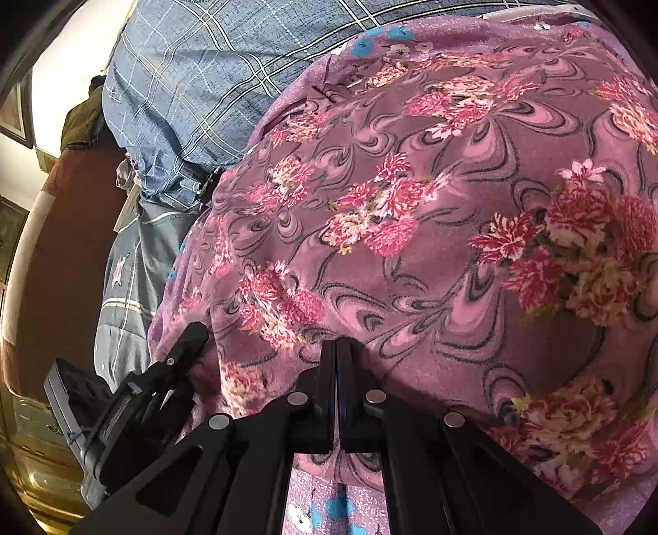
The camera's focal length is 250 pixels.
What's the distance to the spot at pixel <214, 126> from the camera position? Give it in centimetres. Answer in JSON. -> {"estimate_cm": 31.8}
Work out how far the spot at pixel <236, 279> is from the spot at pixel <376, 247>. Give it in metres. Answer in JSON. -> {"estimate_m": 0.100}
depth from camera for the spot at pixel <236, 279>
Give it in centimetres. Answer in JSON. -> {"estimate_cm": 16.3}
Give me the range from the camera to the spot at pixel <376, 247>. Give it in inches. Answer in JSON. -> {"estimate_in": 4.5}
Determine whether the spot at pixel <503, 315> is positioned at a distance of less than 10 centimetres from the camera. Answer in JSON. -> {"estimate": true}
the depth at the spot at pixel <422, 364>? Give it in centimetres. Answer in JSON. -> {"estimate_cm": 8.7}
